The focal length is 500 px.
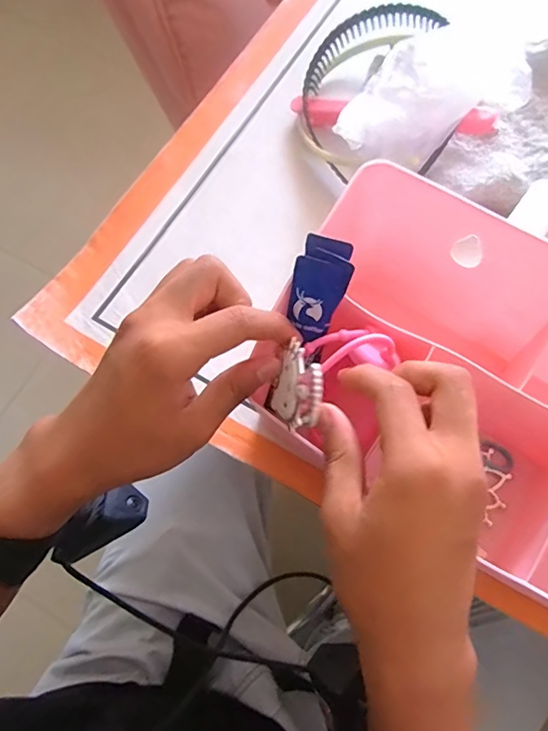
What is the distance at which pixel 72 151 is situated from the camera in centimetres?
151.2

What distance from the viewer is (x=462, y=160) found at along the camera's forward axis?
37.4cm

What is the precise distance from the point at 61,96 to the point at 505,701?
67.08 inches

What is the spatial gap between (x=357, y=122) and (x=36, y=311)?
256 millimetres

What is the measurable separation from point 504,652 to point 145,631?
0.382 meters

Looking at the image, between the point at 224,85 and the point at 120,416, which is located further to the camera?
the point at 224,85

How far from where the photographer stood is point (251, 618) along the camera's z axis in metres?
0.482

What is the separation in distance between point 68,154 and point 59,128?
6.8 centimetres

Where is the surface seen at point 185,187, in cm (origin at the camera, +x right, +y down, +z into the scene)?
(-6.7, -13.7, 41.0)

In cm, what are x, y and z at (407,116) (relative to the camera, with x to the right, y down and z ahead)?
(8.9, -16.3, 33.8)

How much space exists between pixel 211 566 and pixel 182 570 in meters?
0.027

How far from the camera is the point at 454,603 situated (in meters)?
0.192

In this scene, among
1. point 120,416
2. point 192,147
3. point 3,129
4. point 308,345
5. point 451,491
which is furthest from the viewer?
point 3,129

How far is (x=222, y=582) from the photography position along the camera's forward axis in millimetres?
476

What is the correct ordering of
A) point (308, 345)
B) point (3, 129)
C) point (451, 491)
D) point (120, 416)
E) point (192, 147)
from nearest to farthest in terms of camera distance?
point (451, 491) → point (120, 416) → point (308, 345) → point (192, 147) → point (3, 129)

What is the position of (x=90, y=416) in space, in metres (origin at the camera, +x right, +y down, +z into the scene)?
(-0.086, 0.025, 0.246)

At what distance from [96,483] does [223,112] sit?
324 mm

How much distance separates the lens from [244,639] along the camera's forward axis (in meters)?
0.456

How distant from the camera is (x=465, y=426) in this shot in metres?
0.210

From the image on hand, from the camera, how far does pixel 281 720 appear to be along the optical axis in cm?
41.0

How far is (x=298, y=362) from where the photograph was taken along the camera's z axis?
256mm

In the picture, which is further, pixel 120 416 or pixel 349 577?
pixel 120 416

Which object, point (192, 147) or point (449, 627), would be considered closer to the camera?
point (449, 627)
